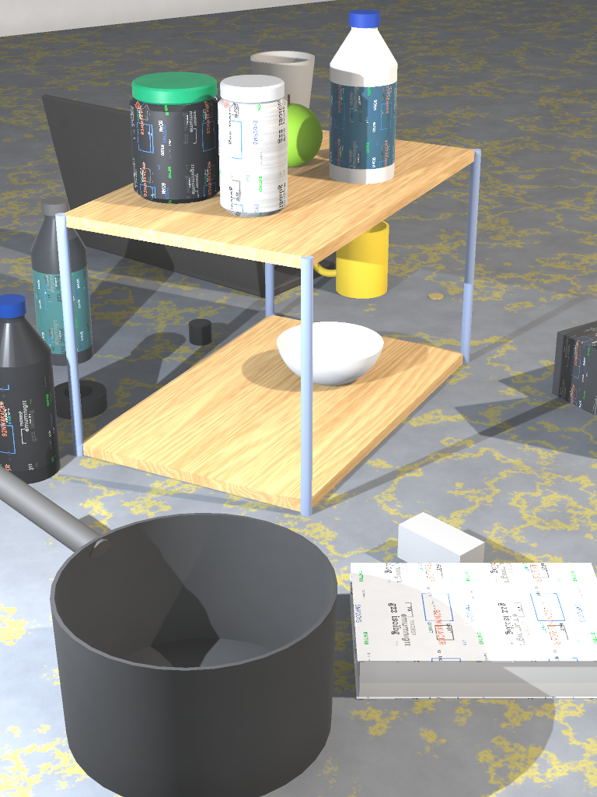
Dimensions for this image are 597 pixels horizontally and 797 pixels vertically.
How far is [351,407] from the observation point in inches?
57.42

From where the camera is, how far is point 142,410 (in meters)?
1.451

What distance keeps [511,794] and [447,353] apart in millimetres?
734

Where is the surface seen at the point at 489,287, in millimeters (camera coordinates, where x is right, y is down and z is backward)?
(254, -147, -1821)

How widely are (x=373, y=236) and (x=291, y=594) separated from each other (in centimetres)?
80.1

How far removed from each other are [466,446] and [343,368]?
163 millimetres

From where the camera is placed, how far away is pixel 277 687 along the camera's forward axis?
89.7 cm

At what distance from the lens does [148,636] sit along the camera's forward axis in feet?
3.524

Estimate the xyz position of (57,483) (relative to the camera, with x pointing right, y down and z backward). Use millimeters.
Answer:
(-234, 83, -1329)

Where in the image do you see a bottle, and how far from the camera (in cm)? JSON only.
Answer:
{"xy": [52, 289], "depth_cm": 154.7}

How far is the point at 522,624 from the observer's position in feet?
3.451

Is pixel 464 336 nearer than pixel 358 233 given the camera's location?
No

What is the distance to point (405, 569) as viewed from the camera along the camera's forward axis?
44.23 inches

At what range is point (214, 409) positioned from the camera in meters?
1.453

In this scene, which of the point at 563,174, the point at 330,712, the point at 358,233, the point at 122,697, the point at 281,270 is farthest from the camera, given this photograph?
the point at 563,174

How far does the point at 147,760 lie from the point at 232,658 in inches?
6.77

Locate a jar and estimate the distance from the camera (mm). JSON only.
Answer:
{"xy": [253, 145], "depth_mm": 1237}

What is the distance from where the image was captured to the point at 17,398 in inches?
50.73

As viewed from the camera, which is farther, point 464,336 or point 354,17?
point 464,336
